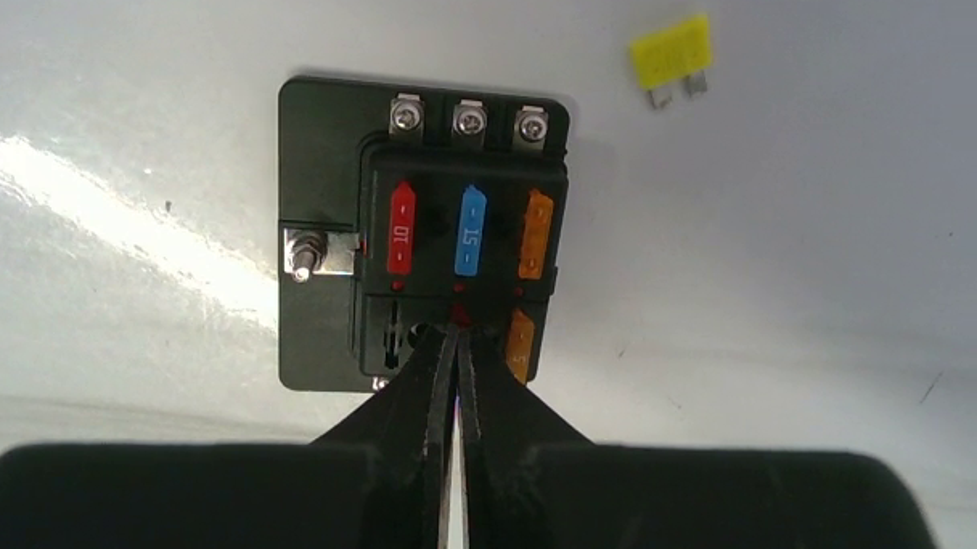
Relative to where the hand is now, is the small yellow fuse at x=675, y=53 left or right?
right
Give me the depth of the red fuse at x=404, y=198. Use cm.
Roughly 13.9 cm from the viewpoint.
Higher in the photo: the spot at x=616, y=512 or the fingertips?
In the photo, the fingertips appear higher than the spot at x=616, y=512.
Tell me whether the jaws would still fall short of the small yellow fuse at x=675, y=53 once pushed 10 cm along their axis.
nope
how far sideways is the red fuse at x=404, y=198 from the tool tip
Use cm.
From here, 0.8 cm left.
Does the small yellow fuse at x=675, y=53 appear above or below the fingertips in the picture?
The small yellow fuse at x=675, y=53 appears above the fingertips in the picture.
